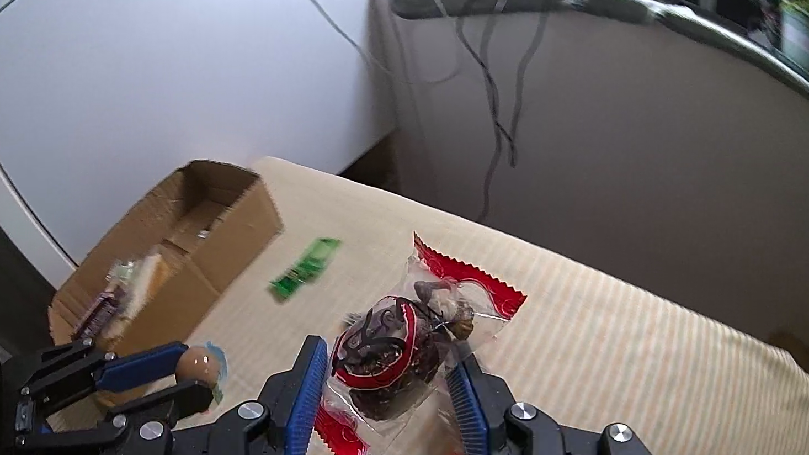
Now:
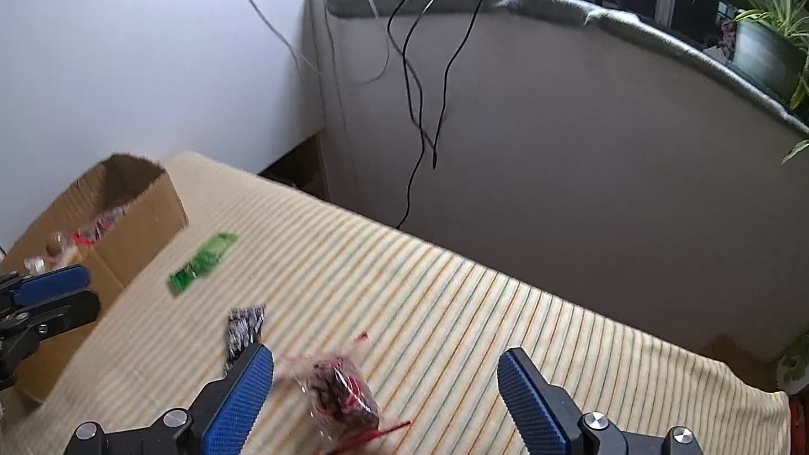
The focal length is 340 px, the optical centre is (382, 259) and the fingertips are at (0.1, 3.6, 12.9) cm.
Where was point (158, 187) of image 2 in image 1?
[253, 193]
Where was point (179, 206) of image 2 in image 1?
[274, 212]
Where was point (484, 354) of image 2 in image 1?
[595, 349]
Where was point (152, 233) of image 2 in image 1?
[247, 240]
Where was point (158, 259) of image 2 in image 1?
[254, 266]
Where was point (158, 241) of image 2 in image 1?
[253, 247]
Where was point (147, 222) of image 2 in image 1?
[242, 228]
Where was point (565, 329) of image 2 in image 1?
[661, 322]
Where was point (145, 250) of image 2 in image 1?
[241, 257]
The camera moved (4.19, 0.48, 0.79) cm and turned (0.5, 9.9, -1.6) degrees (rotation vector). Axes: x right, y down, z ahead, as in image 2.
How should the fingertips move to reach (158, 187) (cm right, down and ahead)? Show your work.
In image 1: (253, 193)
Lens distortion: too large to triangulate
Estimated depth ≈ 25.0 cm
Right of the camera ≈ -19.9 cm
Down from the camera ≈ -6.4 cm
Offset = (right, down, depth) - fingertips = (-19.9, -6.4, 25.0) - (0.1, 3.6, 12.9) = (-20.0, -10.0, 12.1) cm
Is that point where the fingertips would close? no
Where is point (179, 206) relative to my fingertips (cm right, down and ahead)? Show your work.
In image 1: (274, 212)
Lens distortion: too large to triangulate
Estimated depth ≈ 28.5 cm
Right of the camera ≈ -19.6 cm
Down from the camera ≈ -5.1 cm
Offset = (right, down, depth) - fingertips = (-19.6, -5.1, 28.5) - (0.1, 3.6, 12.9) = (-19.7, -8.7, 15.6) cm
Is that point where the fingertips would close? no
